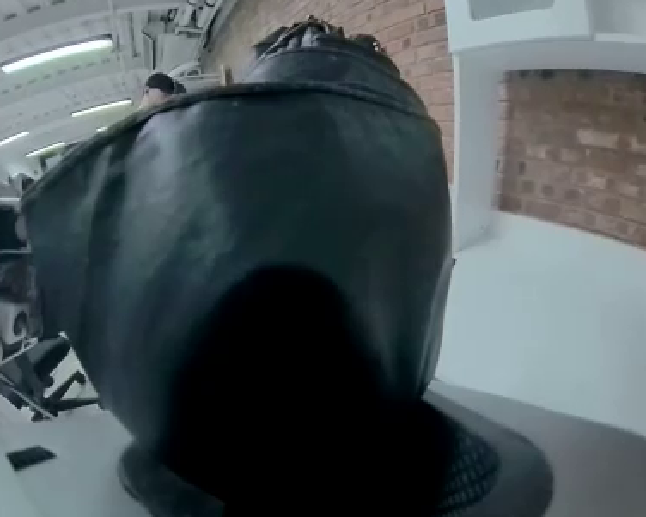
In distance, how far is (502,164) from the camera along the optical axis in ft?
2.36

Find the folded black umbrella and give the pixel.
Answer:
[265, 231]

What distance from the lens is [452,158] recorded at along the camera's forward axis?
33.96 inches

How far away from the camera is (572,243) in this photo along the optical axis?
0.54 meters

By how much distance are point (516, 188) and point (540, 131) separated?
0.19 m

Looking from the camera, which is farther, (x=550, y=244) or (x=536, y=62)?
(x=550, y=244)

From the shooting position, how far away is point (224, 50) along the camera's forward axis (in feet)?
7.55

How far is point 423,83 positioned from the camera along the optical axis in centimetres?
84.0

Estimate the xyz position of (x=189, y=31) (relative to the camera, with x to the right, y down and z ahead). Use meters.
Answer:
(-1.538, -2.598, 2.270)

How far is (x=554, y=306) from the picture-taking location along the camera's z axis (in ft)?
1.35

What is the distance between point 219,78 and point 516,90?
115.68 inches

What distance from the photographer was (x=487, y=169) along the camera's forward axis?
651mm

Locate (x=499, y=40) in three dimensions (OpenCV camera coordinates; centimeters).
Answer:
(34.2, -42.7, 36.4)

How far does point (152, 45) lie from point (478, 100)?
12.945 ft

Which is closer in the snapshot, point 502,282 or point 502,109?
point 502,282

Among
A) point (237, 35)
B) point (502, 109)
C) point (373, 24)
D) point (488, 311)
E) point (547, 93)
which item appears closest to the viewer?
point (488, 311)

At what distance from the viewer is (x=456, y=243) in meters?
0.65

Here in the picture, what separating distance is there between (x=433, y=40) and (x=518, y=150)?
498 millimetres
